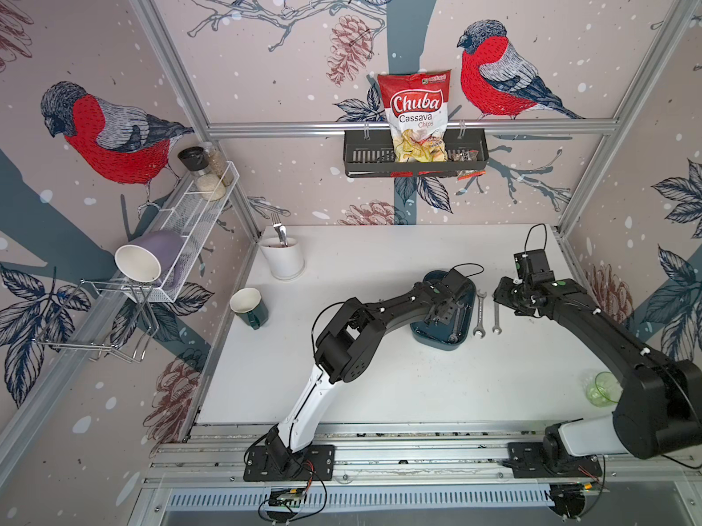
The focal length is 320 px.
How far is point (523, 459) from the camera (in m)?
0.743
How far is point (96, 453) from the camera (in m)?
0.748
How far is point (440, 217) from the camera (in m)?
1.254
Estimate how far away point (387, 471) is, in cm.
73.9
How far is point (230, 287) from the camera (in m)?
1.136
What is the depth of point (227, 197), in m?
0.881
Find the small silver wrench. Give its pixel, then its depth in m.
(496, 327), 0.972 m
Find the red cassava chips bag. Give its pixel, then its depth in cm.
(415, 104), 81.5 cm
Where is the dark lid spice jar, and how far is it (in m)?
(195, 158), 0.793 m
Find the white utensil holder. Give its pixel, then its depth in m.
(286, 263), 1.029 m
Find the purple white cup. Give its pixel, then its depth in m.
(145, 260), 0.620 m
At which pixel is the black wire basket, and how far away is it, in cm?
(367, 153), 96.1 cm
